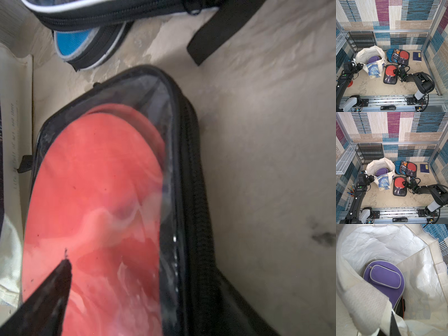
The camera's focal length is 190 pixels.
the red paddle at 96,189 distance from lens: 10.9 cm.
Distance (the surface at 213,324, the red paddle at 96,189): 8.2 cm.
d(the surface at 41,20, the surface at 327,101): 17.0 cm.
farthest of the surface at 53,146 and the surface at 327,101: The surface at 53,146.
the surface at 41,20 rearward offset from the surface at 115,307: 2.7 cm.
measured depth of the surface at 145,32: 14.7 cm.
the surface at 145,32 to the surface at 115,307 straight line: 17.3 cm.
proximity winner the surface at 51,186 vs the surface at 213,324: The surface at 213,324.
